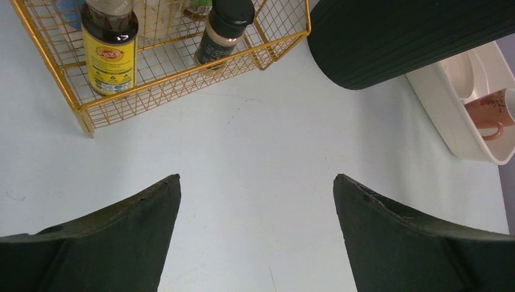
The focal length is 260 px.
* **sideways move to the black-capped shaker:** 31 millimetres left
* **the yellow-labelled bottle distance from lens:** 194 millimetres
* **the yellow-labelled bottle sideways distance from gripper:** 110 millimetres left
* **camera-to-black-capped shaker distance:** 245 millimetres
